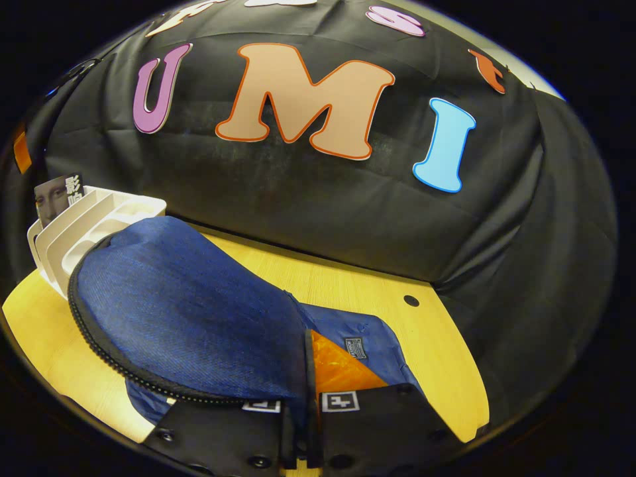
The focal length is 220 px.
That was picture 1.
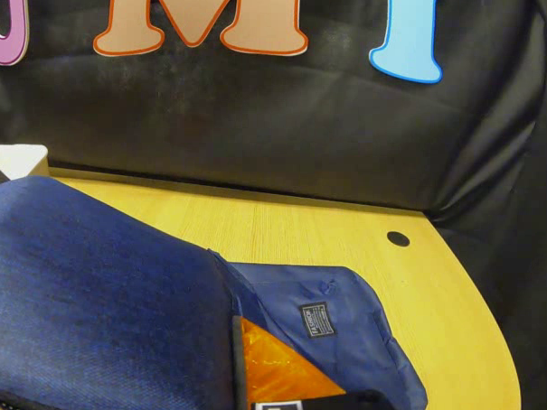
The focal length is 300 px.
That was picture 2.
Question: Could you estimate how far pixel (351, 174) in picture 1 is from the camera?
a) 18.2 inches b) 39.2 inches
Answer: a)

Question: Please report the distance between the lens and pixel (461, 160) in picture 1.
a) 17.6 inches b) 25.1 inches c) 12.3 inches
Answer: a)

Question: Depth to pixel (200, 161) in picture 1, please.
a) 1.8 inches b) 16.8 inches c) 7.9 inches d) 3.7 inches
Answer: b)

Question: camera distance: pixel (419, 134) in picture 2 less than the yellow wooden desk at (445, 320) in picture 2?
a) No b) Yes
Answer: a)

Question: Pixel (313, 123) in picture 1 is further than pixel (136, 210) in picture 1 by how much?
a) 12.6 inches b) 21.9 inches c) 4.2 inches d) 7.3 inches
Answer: c)

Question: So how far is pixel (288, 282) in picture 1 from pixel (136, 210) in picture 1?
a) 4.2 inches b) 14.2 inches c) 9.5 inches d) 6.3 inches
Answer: b)

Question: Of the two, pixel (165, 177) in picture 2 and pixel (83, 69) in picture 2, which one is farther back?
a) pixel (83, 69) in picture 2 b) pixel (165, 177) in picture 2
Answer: b)

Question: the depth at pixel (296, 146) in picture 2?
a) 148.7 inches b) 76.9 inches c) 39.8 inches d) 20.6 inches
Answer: d)

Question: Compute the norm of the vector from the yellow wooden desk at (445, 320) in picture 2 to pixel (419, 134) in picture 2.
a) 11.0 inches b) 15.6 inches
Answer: b)

